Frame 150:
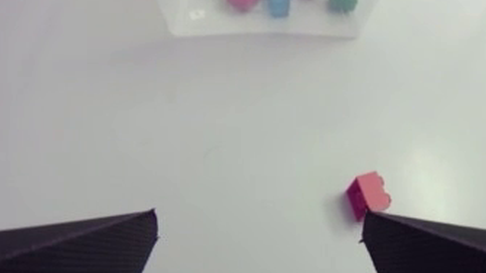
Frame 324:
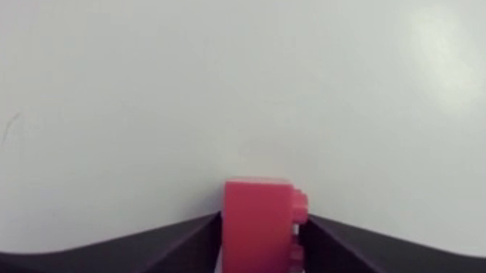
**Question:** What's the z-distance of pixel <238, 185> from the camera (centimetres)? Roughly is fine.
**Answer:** ~9 cm

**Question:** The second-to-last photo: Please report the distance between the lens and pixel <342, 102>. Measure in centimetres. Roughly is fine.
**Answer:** ~32 cm

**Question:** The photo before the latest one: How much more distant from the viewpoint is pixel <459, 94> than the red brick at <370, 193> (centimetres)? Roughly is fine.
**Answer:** ~9 cm

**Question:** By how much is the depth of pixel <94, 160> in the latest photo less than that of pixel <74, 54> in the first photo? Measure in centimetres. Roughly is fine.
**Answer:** 24 cm

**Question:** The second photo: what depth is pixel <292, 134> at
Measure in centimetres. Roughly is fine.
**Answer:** ~12 cm

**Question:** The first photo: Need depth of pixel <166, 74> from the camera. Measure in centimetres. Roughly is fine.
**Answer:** ~34 cm

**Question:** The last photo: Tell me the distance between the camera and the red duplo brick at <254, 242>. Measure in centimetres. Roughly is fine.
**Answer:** ~9 cm

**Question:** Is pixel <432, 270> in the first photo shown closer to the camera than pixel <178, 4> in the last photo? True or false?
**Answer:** True

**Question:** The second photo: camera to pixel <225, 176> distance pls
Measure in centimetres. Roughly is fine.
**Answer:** ~12 cm

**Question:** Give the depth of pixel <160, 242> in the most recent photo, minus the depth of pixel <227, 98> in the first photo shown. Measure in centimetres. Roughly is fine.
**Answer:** -26 cm

